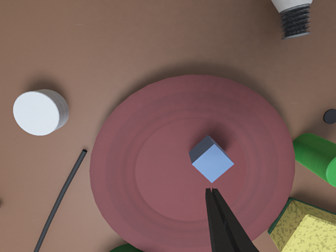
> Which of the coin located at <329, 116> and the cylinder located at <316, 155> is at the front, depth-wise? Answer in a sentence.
The cylinder is closer.
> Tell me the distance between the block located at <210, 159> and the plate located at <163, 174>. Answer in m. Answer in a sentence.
It's about 0.071 m.
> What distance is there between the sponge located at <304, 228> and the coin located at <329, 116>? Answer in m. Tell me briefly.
Best guess: 0.138 m.
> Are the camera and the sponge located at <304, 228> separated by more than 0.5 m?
No
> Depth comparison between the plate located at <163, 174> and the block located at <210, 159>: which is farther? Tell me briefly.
Looks like the plate.
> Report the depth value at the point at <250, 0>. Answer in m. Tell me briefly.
About 0.215 m.
